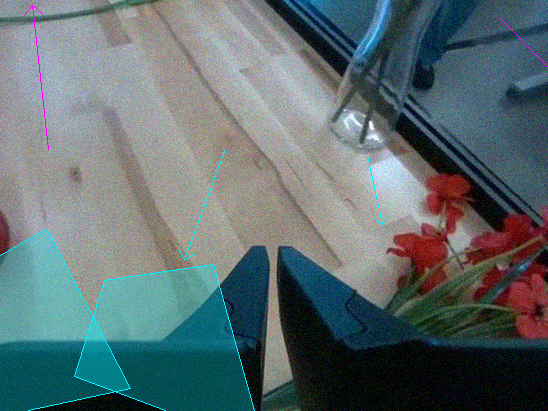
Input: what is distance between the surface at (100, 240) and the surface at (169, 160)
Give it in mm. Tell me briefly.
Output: About 86 mm apart.
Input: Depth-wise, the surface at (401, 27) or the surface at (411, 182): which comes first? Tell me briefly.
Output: Should be the surface at (401, 27).
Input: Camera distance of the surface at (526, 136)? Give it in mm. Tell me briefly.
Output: Somewhere near 1717 mm.
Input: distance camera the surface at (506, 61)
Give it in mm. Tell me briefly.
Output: 2072 mm.
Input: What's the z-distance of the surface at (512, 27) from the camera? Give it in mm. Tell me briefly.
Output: Its depth is about 2314 mm.
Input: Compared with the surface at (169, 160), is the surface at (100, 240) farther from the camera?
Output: no
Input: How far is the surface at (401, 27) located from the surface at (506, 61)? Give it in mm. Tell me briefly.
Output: About 2241 mm.
